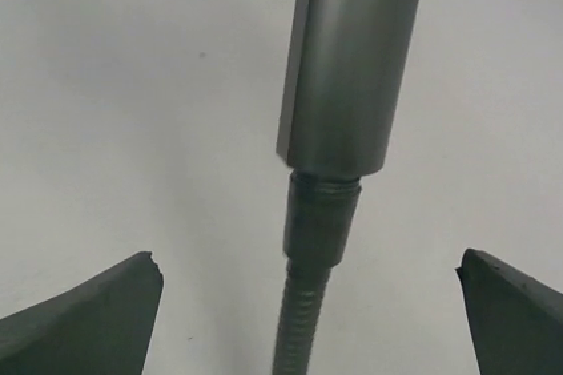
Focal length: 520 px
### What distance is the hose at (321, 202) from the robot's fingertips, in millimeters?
18 mm.

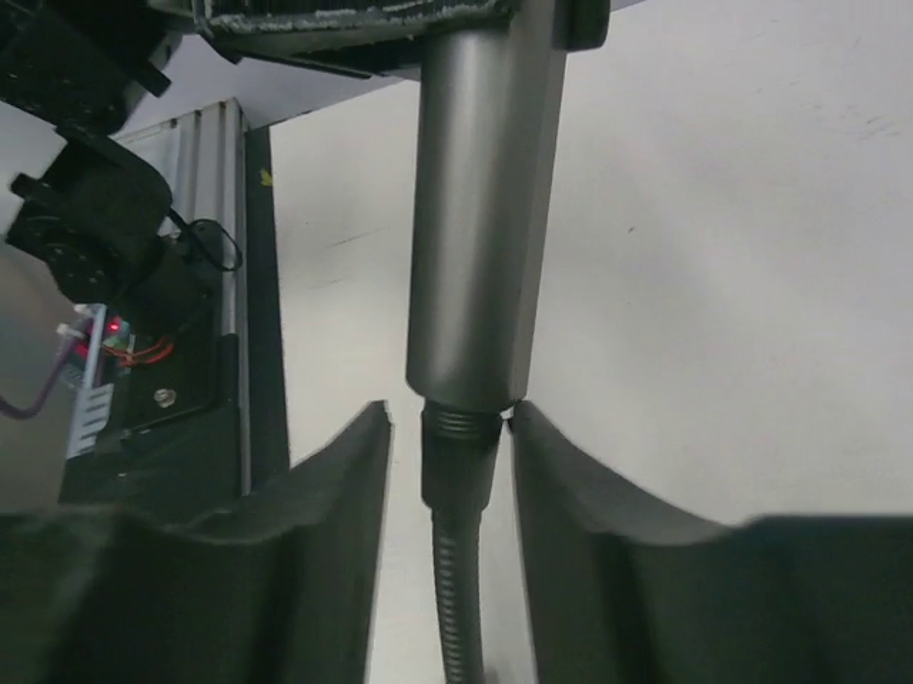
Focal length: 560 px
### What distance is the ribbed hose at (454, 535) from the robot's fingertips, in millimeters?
31 mm.

